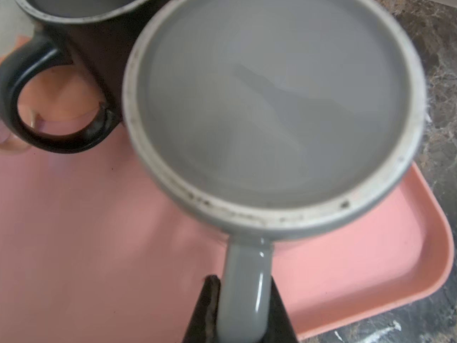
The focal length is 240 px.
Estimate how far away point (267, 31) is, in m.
0.068
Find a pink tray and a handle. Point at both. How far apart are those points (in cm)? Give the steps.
Pink tray: pixel (71, 280), depth ≈ 14.7 cm
Handle: pixel (246, 278), depth ≈ 6.0 cm
Difference in the image plane ≈ 11.4 cm
Depth difference = 14.7 − 6.0 = 8.7 cm
Total distance = √(difference in the image plane² + depth difference²) = √(11.4² + 8.7²) = 14.3 cm
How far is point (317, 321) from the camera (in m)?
0.129
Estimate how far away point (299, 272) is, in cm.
14.5
